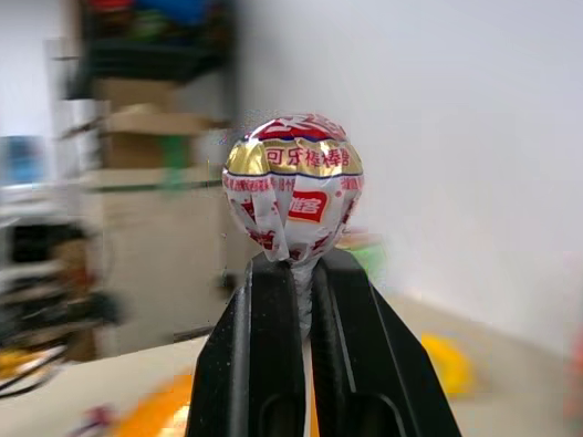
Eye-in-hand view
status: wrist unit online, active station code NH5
(1) What's the camera's distance to pixel 340,187?
Solution: 3.1 in
(2) Distance from pixel 340,187 to pixel 281,184?
Solution: 0.4 in
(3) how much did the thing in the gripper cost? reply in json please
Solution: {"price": null, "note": "can't tell the price from the photo"}
(4) Give the depth of the pinkish-silver wrapped lollipop at 295,195 relative to the camera.
Solution: 3.1 in
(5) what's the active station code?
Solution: the active station code is NH5.
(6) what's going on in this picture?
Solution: a black gripper is holding a wrapped lollipop upright in front of a blurry, cluttered room with a pale wall.
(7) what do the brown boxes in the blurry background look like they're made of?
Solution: cardboard, it seems
(8) Measure the straight-line distance from pixel 310,153 to the pinkish-silver wrapped lollipop at 295,195.
Solution: 0.3 in
